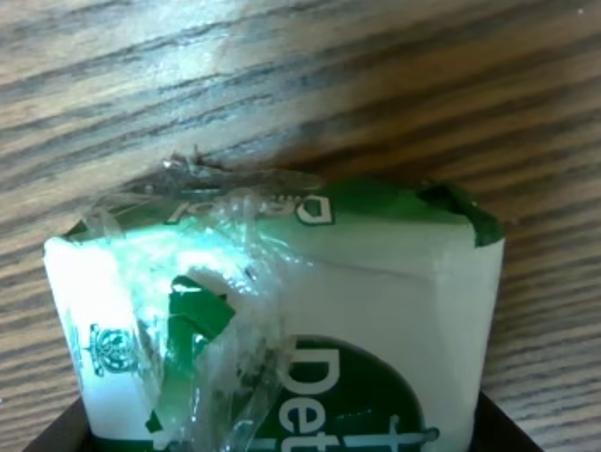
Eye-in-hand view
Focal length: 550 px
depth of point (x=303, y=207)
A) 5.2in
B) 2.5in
B
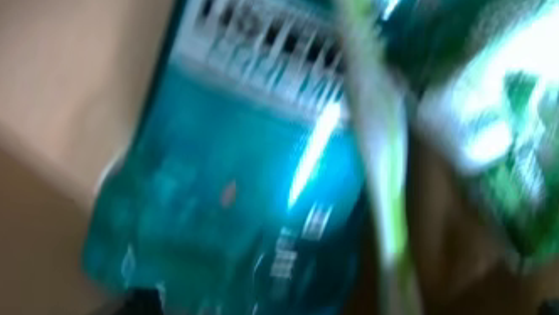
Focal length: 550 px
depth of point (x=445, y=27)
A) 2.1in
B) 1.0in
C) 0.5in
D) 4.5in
D
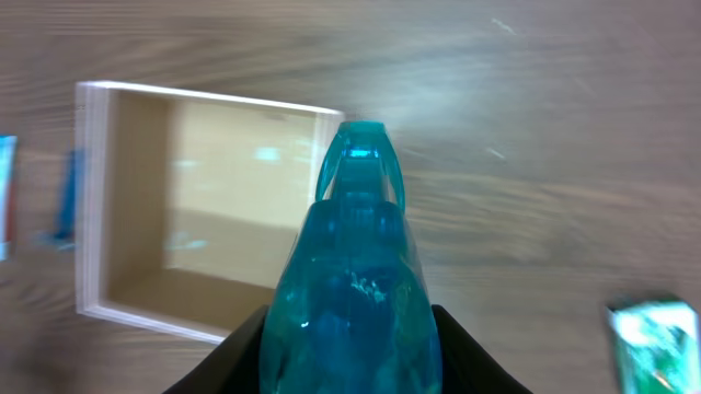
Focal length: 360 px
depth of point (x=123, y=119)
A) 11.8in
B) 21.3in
A
